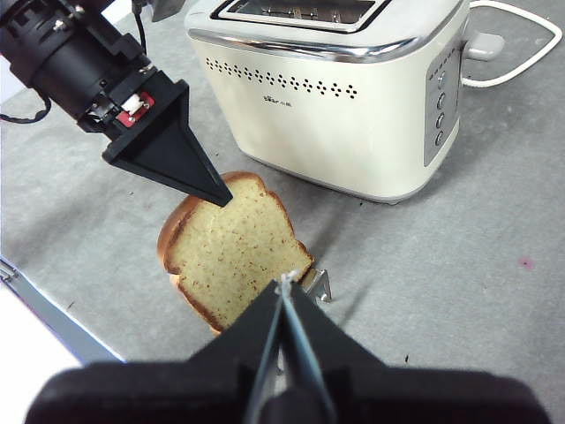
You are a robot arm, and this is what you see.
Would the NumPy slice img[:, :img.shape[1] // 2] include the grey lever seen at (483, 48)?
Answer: no
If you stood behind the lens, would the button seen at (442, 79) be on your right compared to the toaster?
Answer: yes
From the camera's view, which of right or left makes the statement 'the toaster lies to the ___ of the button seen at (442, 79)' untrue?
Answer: right
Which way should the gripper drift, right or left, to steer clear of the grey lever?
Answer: left
